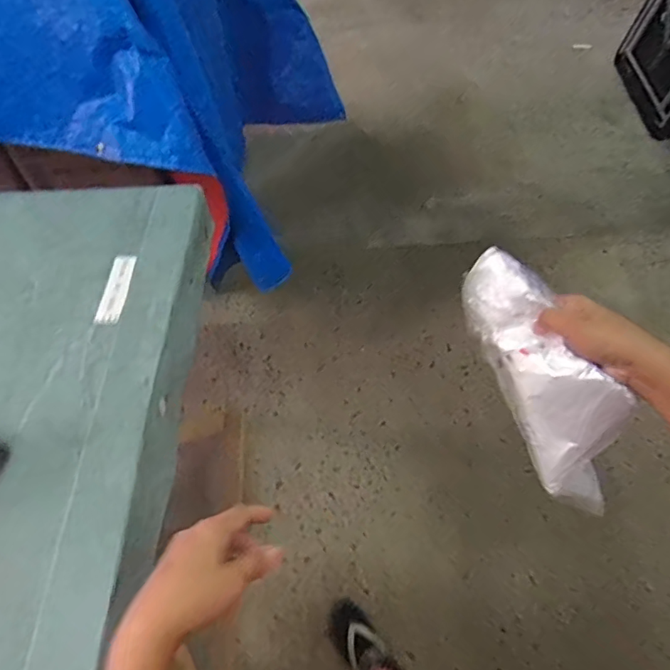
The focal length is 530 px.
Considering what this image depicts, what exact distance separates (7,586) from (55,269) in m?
0.407

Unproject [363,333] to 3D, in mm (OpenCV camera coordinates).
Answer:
(91, -6, 1700)

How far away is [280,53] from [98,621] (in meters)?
2.057

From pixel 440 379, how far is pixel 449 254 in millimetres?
621

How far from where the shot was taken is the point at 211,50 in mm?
1942

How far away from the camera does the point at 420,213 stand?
2.065 metres

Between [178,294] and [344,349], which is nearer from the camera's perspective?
[178,294]

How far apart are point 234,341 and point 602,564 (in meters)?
1.212

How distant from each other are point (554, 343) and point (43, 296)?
2.095ft

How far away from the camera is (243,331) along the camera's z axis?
171.2cm

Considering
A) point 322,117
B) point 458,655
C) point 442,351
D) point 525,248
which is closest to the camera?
point 458,655

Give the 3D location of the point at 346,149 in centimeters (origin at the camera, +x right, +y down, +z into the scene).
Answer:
(4.6, -77.2, 219.3)

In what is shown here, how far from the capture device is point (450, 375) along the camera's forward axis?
1607 mm

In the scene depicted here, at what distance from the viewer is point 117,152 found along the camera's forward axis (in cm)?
95.8

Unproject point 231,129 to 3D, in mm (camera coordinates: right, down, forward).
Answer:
(-419, -830, 2129)

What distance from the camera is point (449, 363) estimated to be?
5.323 ft

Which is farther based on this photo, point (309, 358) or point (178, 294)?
point (309, 358)

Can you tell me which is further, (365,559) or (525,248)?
(525,248)

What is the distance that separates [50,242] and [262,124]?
1610mm

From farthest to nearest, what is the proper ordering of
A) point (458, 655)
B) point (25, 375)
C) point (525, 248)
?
1. point (525, 248)
2. point (458, 655)
3. point (25, 375)

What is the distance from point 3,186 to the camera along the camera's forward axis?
1.309m

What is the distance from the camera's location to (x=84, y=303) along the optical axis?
691mm

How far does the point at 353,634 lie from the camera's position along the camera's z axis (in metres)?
1.152
